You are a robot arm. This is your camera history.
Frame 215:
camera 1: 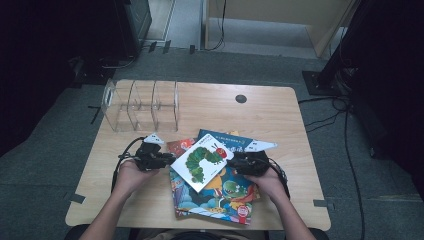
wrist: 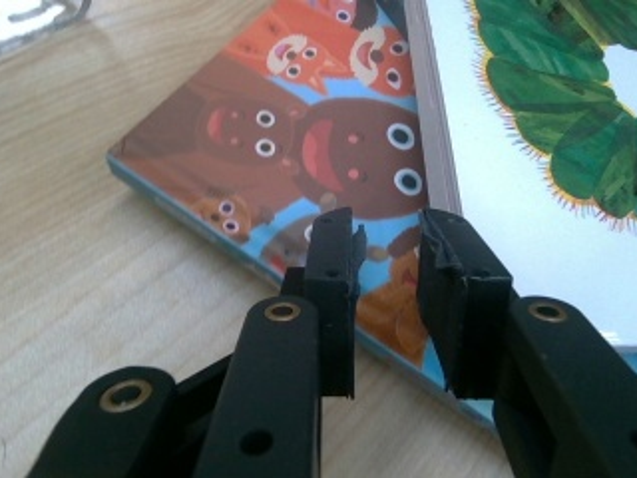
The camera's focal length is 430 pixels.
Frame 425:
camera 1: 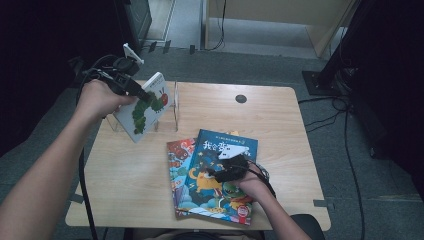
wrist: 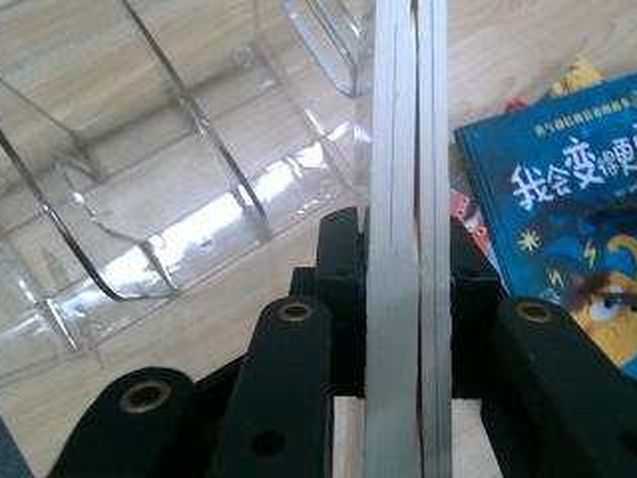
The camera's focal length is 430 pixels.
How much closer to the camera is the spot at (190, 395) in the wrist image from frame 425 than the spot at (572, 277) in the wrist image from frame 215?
1.1 inches
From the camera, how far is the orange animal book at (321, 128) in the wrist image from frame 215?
5.1 inches
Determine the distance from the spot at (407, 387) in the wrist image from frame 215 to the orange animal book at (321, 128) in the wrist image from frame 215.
3.2 inches
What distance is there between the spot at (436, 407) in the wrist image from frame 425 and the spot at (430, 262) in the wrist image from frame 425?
1.0 inches
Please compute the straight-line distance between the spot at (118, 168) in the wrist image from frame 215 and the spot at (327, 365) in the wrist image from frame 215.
3.1 inches
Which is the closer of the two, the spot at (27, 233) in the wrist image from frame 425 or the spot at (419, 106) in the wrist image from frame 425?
the spot at (419, 106) in the wrist image from frame 425
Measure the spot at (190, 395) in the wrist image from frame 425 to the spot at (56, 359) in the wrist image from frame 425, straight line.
12.2 inches
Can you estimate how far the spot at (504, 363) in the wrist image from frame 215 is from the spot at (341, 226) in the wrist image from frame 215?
1.6 inches
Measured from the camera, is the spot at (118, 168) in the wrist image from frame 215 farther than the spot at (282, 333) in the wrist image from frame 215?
yep
